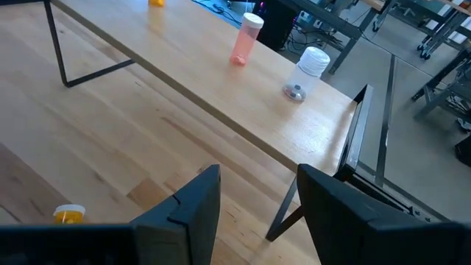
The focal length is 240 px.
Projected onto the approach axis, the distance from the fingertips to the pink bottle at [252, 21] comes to 8 in.
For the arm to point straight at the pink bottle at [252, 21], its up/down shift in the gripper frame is 3 in up.
